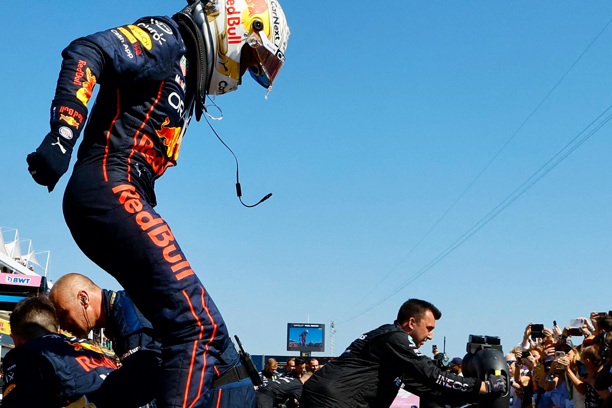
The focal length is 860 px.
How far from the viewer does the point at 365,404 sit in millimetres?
4893

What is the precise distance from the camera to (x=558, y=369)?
9996 mm

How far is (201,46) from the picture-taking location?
3075mm

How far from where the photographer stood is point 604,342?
9.18m

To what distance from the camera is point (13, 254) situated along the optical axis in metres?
55.0

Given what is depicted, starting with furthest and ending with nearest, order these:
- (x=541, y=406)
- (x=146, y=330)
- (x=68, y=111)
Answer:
(x=541, y=406), (x=146, y=330), (x=68, y=111)

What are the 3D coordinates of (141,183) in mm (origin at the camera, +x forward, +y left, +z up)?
(2840, 548, 69)

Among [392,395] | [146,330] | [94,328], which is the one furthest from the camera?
[392,395]

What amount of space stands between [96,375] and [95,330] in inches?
44.9

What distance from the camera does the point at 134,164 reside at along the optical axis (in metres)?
2.81

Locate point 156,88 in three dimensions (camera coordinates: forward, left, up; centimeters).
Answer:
(289, 50, 39)

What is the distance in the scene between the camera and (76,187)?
271cm

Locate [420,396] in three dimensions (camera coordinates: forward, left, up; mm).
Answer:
(4916, -650, -1098)

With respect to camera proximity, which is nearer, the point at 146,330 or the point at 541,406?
the point at 146,330

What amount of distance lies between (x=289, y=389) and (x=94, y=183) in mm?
8134

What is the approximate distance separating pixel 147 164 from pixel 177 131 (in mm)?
185

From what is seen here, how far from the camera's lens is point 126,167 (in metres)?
2.78

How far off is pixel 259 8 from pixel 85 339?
65.3 inches

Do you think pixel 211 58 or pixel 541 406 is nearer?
pixel 211 58

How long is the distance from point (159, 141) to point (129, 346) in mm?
1463

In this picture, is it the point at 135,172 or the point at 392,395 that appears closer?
the point at 135,172

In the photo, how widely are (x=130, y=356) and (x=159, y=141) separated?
730 mm

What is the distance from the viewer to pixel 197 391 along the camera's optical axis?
2.53 m
